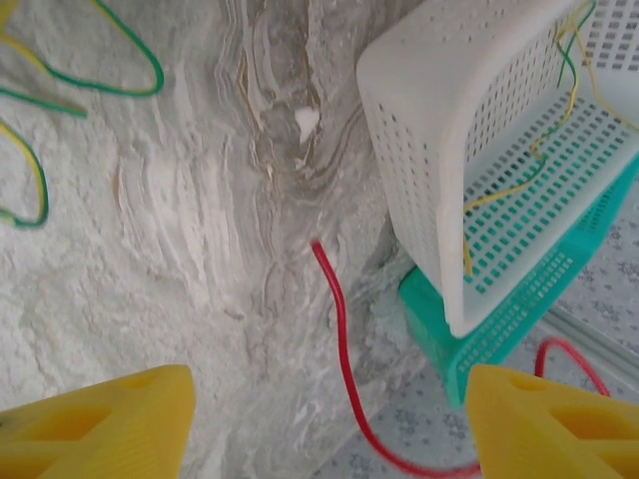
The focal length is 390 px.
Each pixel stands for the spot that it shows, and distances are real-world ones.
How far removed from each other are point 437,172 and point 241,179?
114 mm

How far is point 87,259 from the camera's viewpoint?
19.4 cm

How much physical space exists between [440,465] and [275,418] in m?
0.402

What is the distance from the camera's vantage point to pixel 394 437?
711 mm

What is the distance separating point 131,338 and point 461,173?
21.1 cm

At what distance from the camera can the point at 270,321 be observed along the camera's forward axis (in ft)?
1.064

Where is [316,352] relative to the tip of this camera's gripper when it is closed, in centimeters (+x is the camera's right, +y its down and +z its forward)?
(-1.0, 8.2, 31.5)

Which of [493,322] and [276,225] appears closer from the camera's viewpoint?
[276,225]

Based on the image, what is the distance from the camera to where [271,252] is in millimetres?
280

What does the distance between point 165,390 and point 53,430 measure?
0.019 metres

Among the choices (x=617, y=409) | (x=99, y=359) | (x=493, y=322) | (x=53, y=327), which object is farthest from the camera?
(x=493, y=322)

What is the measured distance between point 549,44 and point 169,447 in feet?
1.454

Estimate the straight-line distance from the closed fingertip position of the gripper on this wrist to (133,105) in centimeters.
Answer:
14.9

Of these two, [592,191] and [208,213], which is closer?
[208,213]

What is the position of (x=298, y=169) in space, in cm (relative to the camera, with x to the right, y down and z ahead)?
(-1.7, -4.6, 25.4)

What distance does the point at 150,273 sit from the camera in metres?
0.223

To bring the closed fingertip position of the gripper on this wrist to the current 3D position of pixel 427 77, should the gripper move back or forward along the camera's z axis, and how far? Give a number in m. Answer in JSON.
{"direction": "forward", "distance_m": 0.080}

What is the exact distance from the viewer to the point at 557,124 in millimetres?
410

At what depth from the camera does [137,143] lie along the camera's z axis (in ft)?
0.591

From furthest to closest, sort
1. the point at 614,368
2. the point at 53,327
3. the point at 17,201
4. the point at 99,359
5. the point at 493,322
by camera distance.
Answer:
the point at 614,368 > the point at 493,322 > the point at 99,359 > the point at 53,327 > the point at 17,201

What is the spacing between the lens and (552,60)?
1.284ft

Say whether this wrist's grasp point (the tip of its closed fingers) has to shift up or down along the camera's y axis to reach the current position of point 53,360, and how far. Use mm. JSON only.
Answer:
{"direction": "down", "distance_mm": 31}

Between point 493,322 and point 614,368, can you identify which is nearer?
point 493,322

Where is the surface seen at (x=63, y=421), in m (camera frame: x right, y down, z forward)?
(-0.048, 0.033, 0.071)

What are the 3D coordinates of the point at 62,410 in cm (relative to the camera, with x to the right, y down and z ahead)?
(-4.8, 3.1, 7.1)

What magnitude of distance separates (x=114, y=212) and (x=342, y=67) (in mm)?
151

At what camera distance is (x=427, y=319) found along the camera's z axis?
0.411m
